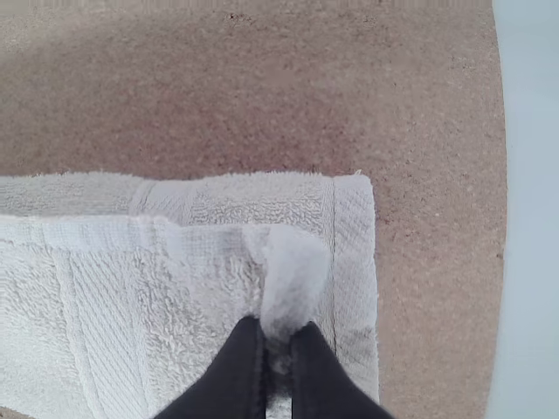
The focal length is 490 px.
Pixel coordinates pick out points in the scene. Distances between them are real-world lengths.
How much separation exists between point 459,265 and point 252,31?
0.140 m

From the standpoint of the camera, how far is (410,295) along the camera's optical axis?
7.81 inches

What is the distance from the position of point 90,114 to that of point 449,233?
172 mm

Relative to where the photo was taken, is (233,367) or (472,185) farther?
(472,185)

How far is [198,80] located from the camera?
0.668 feet

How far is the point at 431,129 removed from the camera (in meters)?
0.202

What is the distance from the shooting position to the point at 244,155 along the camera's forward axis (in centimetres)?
20.2

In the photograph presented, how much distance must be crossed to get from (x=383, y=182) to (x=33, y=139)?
0.167 metres

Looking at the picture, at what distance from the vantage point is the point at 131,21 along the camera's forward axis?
20.5 cm

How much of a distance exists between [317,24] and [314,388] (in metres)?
0.183

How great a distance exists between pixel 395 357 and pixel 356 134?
98mm

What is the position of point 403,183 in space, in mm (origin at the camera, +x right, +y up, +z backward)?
(50, 16, -201)

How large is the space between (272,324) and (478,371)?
5.61 inches

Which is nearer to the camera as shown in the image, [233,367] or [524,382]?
[233,367]

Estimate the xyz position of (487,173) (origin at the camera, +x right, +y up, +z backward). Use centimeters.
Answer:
(9.2, 2.1, -20.1)

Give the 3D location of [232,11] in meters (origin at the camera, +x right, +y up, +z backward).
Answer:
(-0.025, 0.098, -0.205)

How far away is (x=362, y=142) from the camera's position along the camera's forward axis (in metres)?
0.202

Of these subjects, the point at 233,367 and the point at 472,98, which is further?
the point at 472,98

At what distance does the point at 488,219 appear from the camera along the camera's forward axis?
0.200 m

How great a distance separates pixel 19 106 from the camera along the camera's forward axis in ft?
0.669

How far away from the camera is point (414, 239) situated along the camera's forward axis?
20.0 cm
